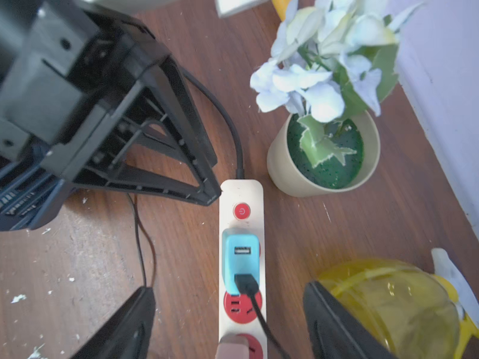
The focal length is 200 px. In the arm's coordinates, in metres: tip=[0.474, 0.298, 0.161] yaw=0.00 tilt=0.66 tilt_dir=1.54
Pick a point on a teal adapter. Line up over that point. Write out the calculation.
Teal adapter: pixel (239, 258)
Where the gripper would land: (217, 254)
Gap right in the image ≈ 0.018 m
Gap up in the image ≈ 0.004 m
Image right, in the arm's axes = (cos(yaw), sin(yaw)) = (cos(0.00), sin(0.00)) = (1.000, 0.000)
Image up, in the arm's axes = (-sin(yaw), cos(yaw)) = (0.000, 1.000)
Move = gap right × image right + gap up × image up = 0.018 × (1.000, 0.000) + 0.004 × (0.000, 1.000) = (0.018, 0.004) m
Target = tip + move = (0.474, 0.298) + (0.018, 0.004) = (0.492, 0.302) m
Distance to move = √(0.018² + 0.004²) = 0.018 m
Lined up already (within 0.02 m)? 0.018 < 0.02, so yes
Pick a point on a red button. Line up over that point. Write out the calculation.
Red button: pixel (242, 211)
Where the gripper would land: (217, 254)
Gap right in the image ≈ 0.024 m
Gap up in the image ≈ 0.042 m
Image right, in the arm's axes = (cos(yaw), sin(yaw)) = (cos(0.00), sin(0.00)) = (1.000, 0.000)
Image up, in the arm's axes = (-sin(yaw), cos(yaw)) = (0.000, 1.000)
Move = gap right × image right + gap up × image up = 0.024 × (1.000, 0.000) + 0.042 × (0.000, 1.000) = (0.024, 0.042) m
Target = tip + move = (0.474, 0.298) + (0.024, 0.042) = (0.498, 0.340) m
Distance to move = √(0.024² + 0.042²) = 0.048 m
Lined up already (within 0.02 m)? 0.048 ≥ 0.02, so no
